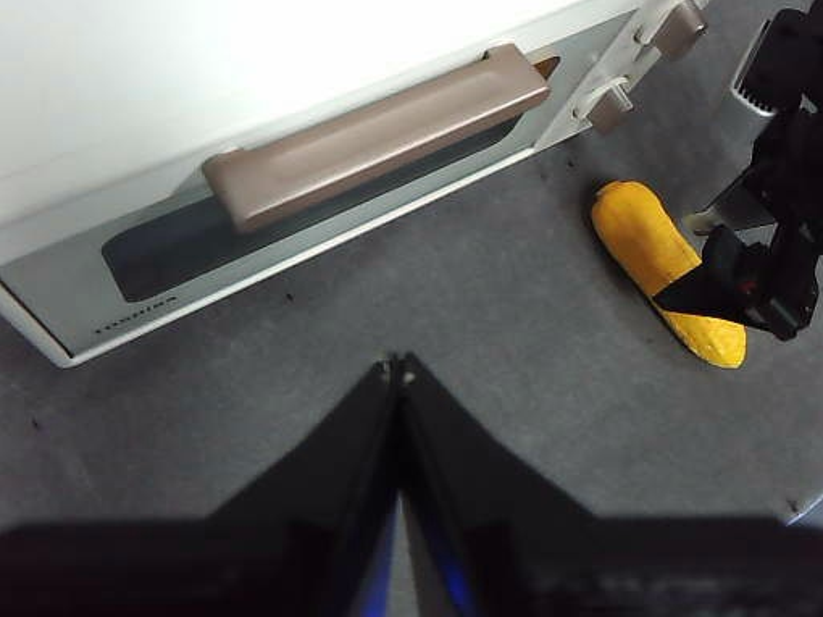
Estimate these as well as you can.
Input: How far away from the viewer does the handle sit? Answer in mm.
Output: 252 millimeters
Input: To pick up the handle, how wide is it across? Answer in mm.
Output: 26 millimeters
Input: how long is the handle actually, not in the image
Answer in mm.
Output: 132 millimeters
